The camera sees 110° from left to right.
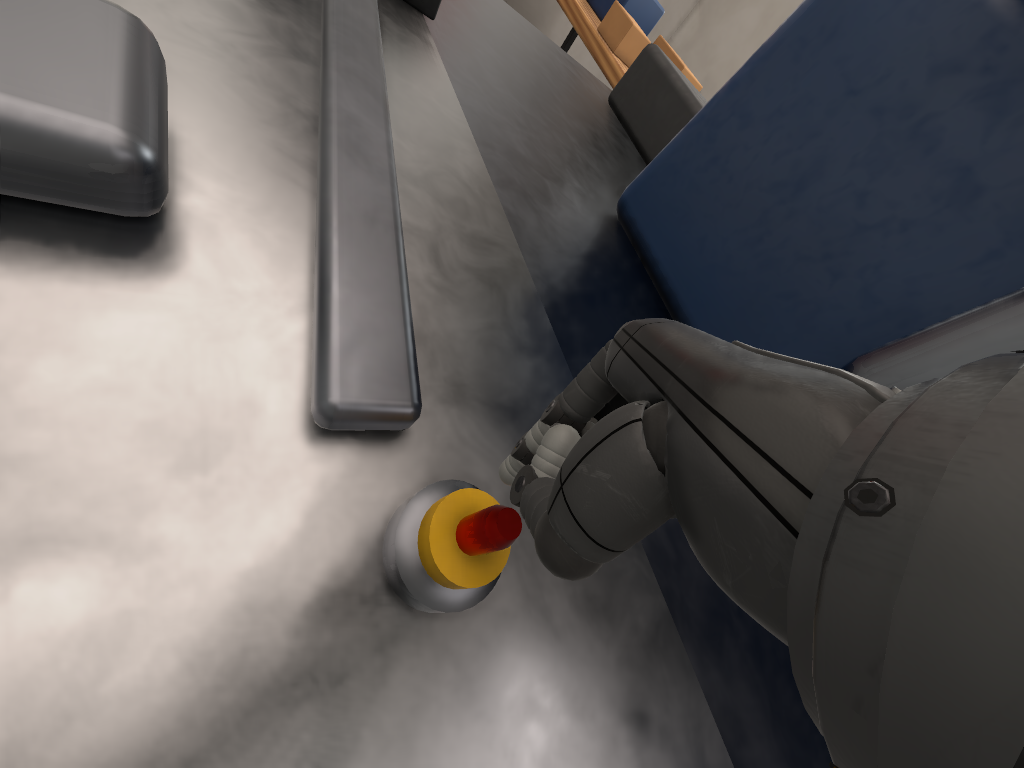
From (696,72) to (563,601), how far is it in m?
5.36

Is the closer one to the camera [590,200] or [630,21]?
[590,200]

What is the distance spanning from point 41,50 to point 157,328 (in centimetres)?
12.9

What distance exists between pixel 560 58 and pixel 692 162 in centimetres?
89.8

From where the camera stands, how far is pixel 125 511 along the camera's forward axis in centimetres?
14.8

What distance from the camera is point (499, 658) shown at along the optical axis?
0.671 feet

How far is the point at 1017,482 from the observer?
0.03 m

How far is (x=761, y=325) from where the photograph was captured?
553 mm

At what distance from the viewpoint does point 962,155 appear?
40.1cm

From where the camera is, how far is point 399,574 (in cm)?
17.8

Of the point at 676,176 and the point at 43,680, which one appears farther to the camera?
the point at 676,176

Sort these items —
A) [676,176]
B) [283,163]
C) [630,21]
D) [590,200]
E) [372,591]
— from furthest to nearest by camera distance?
[630,21]
[590,200]
[676,176]
[283,163]
[372,591]

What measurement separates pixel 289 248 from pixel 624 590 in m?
0.35

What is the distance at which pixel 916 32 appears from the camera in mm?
423

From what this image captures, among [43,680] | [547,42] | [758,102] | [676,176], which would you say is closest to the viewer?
[43,680]

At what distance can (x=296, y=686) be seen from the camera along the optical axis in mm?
154

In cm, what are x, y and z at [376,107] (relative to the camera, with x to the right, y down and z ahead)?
(-12.4, -25.3, 33.0)

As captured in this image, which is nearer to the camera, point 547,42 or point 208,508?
point 208,508

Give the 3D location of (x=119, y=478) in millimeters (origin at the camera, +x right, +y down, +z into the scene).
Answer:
(-165, 40, 152)

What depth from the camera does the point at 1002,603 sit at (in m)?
0.02

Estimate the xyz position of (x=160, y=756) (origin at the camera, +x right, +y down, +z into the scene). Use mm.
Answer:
(-124, 131, 127)

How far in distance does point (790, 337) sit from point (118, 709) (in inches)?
27.53

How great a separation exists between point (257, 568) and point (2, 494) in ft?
0.29
